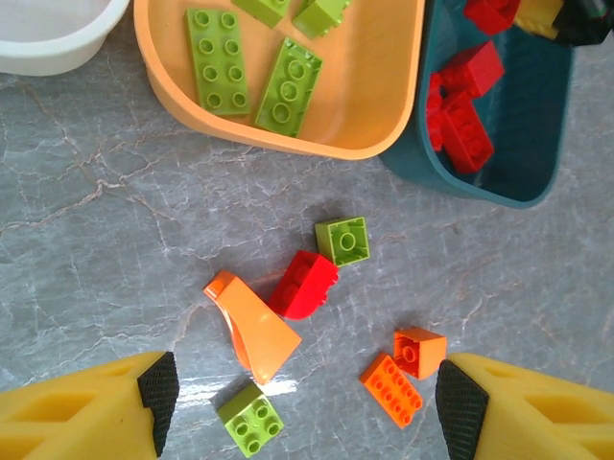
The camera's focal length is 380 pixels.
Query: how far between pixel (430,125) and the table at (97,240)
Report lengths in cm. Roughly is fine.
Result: approximately 26cm
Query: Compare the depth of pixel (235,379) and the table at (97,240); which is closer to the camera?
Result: the table at (97,240)
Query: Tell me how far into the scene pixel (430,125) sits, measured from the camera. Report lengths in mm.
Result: approximately 304mm
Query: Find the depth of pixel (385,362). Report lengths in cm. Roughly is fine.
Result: approximately 31cm
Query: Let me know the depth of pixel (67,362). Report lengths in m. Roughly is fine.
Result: approximately 0.21m
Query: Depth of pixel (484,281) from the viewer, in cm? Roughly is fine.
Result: approximately 38cm
